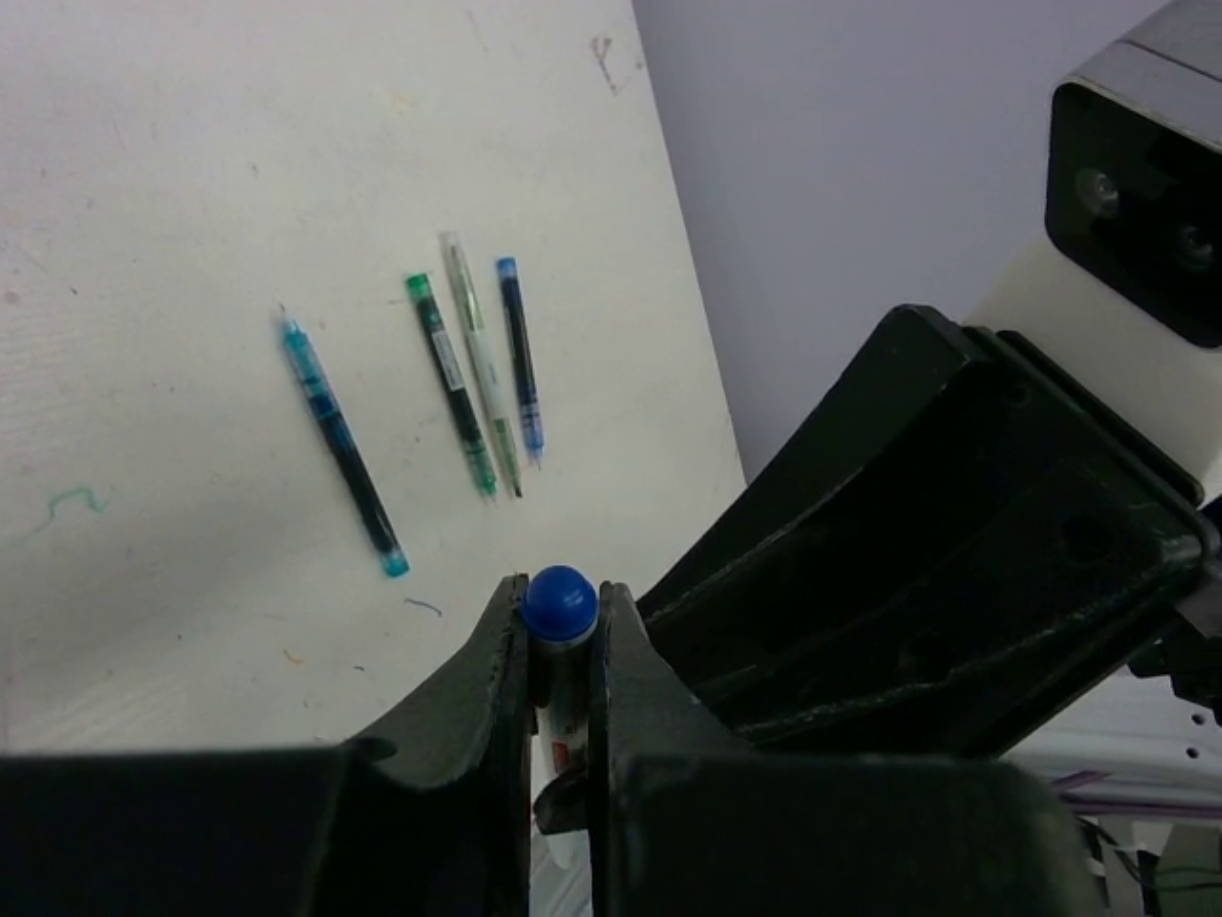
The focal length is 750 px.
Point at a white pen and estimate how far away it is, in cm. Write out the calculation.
Position in the image: (451, 249)
Edges: (448, 231), (519, 495)
Apparent size = √((519 − 448)² + (495 − 231)²) = 273 px
Actual size ≈ 14.5 cm
Distance from the camera = focal length × actual size ÷ apparent size = 750 × 14.5 ÷ 273 = 39.8 cm
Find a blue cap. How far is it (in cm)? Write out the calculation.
Position in the image: (562, 600)
Edges: (522, 603), (596, 603)
Apparent size = 596 − 522 = 74 px
Actual size ≈ 1.1 cm
Distance from the camera = focal length × actual size ÷ apparent size = 750 × 1.1 ÷ 74 = 11.1 cm
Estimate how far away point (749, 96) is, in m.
0.679
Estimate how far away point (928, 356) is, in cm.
14.6
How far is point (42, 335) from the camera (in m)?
0.224
